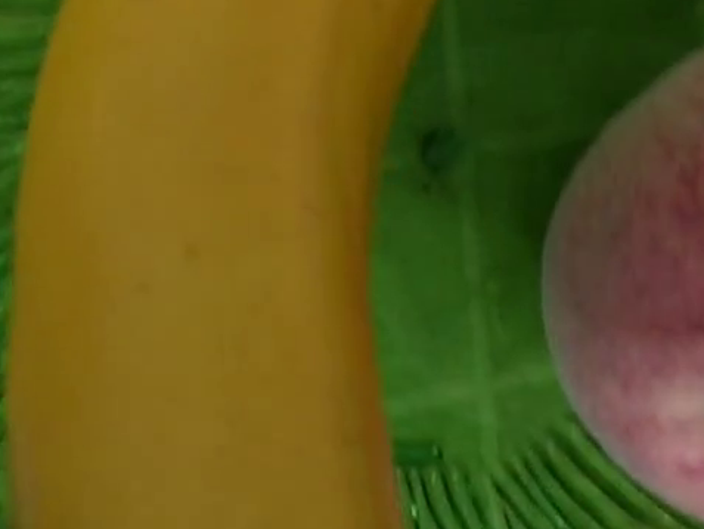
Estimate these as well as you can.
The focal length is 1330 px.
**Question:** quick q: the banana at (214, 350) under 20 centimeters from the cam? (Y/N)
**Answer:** Y

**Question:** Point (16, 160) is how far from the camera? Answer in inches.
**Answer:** around 7.4 inches

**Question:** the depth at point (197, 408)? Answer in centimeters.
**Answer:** around 9.2 centimeters

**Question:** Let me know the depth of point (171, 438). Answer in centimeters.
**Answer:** around 9.1 centimeters

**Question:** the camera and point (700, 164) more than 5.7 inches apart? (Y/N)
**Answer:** Y

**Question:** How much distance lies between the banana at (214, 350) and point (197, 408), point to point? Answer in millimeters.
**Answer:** around 4 millimeters

